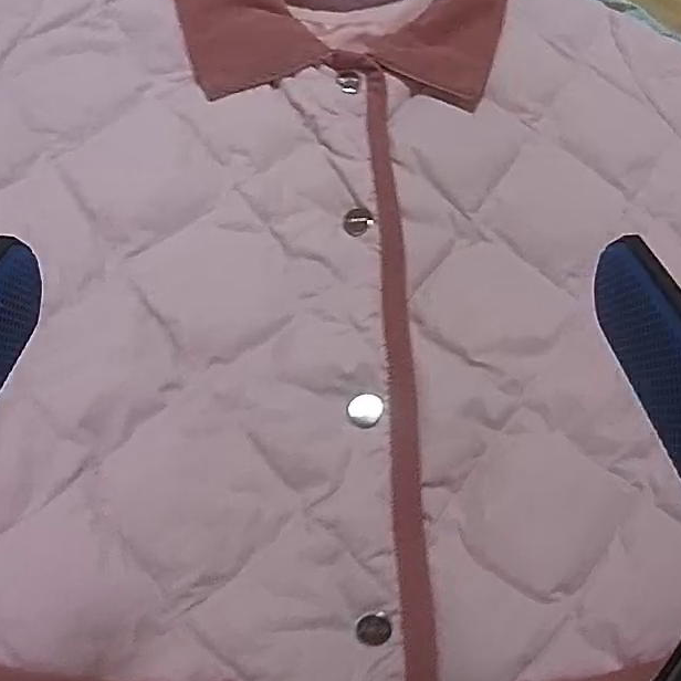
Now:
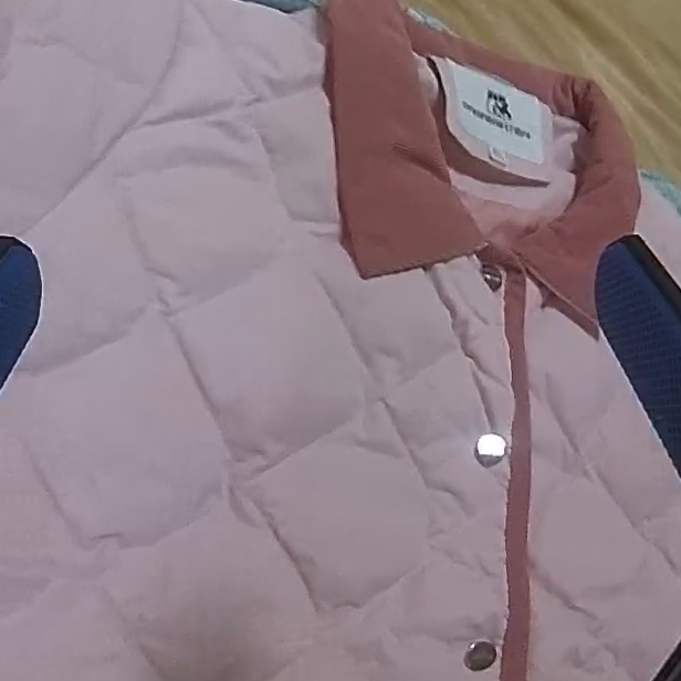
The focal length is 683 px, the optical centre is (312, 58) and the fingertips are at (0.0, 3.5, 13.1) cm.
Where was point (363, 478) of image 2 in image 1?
[226, 253]
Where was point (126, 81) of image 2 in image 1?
[13, 16]
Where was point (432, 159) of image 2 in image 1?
[268, 0]
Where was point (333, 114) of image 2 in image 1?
out of view
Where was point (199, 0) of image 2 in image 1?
out of view
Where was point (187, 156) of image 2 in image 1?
[61, 50]
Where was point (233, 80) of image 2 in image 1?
out of view
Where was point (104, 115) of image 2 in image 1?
out of view
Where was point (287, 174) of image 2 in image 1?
[143, 43]
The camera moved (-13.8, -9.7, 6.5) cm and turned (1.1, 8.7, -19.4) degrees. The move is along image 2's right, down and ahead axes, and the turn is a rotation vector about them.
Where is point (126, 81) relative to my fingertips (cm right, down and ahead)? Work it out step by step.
Same point in image 1: (13, 16)
Lens distortion: too large to triangulate
Depth by eye ≈ 29.2 cm
Right of the camera ≈ -8.2 cm
Down from the camera ≈ 1.0 cm
From the fingertips = (right, down, depth) − fingertips = (-8.2, 1.0, 29.2) − (0.0, 3.5, 13.1) = (-8.2, -2.5, 16.1) cm
Between the fingers? no
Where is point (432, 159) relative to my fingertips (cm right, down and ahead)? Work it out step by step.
Same point in image 1: (268, 0)
Lens distortion: small
With the camera's turn undone = (268, 0) rotated by (-1.1, -8.7, 19.4) degrees = (184, -17)
Disparity in x = 184 − 432 = -248 px
Pixels from centre = 184 − 312 = -128 px
Depth = (focal length × move right − pixels from centre × move ahead) ÷ disparity = (683 × (-13.8) − (-128) × 6.5) ÷ (-248) = (-9425.4 − (-832)) ÷ (-248) = -8593.4 ÷ (-248) = 34.7 cm
Right of the camera ≈ 6.2 cm
Down from the camera ≈ 5.3 cm
From the fingertips = (right, down, depth) − fingertips = (6.2, 5.3, 34.7) − (0.0, 3.5, 13.1) = (6.2, 1.8, 21.6) cm
Between the fingers? no
